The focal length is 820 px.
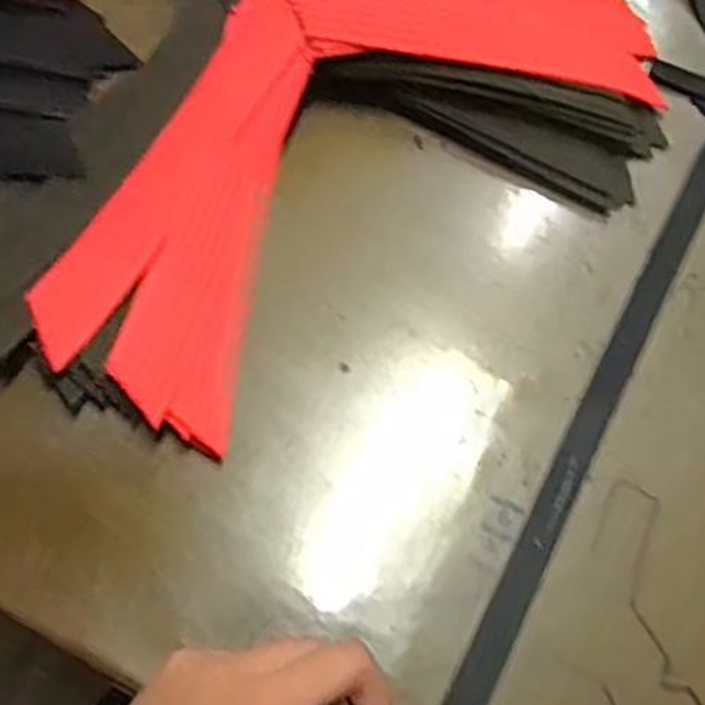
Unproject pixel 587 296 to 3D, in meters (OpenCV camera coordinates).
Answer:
(0.114, -0.028, 0.399)

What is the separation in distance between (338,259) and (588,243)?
125 millimetres

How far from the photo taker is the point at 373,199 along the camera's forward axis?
410 mm

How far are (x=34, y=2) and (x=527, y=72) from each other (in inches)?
10.47

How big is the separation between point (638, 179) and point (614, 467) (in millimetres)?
150

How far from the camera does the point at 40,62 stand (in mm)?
445

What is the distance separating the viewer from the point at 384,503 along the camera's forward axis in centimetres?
36.1

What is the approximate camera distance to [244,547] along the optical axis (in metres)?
0.352

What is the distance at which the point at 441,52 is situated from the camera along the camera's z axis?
40.5cm

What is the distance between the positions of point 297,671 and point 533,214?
240 millimetres

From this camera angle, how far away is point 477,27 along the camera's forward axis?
16.25 inches

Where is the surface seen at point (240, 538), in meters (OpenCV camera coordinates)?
(-0.047, 0.078, 0.353)

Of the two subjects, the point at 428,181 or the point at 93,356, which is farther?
the point at 428,181

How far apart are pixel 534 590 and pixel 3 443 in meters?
0.236

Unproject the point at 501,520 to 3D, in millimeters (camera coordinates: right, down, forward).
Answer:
(64, 72, 362)

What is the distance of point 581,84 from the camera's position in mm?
420

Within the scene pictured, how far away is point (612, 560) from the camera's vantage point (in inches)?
14.11

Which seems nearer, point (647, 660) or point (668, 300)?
point (647, 660)

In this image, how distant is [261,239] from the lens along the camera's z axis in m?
0.392

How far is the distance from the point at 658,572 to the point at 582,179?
19.0 cm

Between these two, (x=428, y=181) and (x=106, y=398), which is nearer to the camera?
(x=106, y=398)
